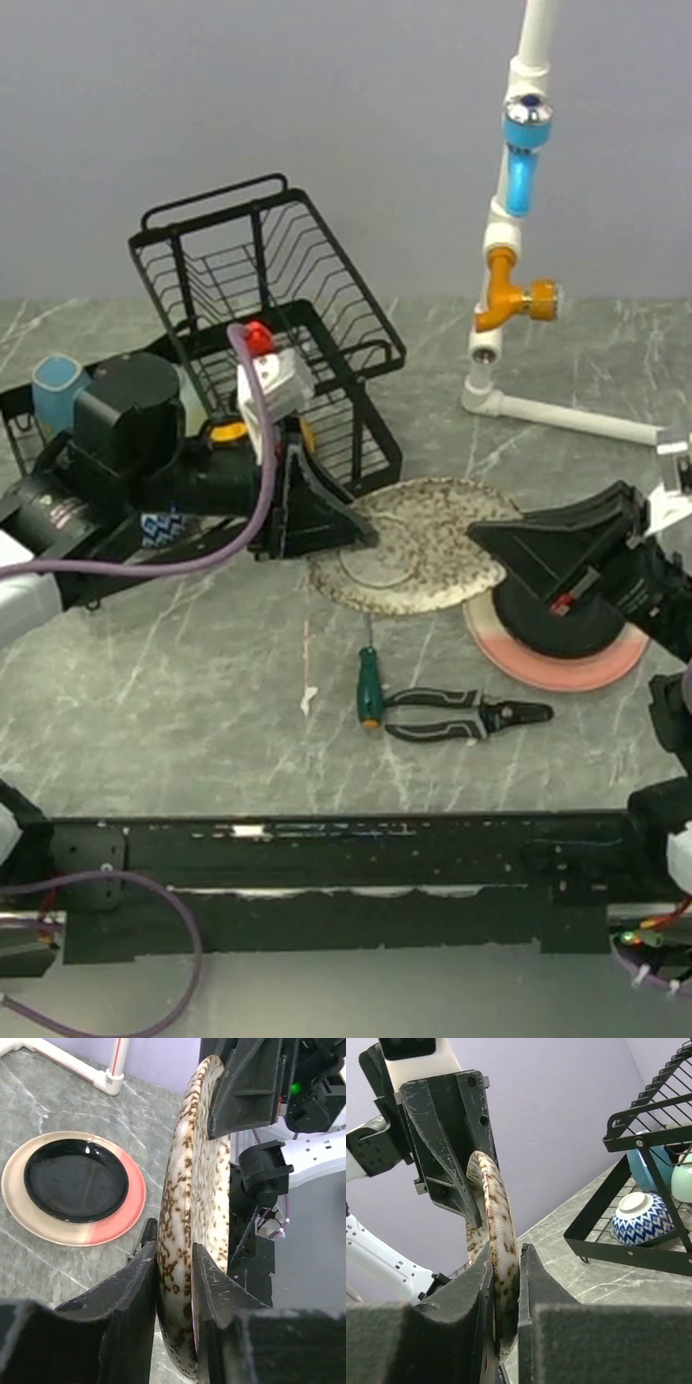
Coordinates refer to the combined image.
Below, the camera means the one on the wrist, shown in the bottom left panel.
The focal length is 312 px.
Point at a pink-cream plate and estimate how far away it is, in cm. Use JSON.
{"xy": [126, 1200], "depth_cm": 49.7}
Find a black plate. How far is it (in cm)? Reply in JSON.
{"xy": [74, 1179], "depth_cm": 47.8}
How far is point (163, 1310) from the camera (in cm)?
12.5
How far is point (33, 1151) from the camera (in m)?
0.480
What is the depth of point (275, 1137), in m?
0.749
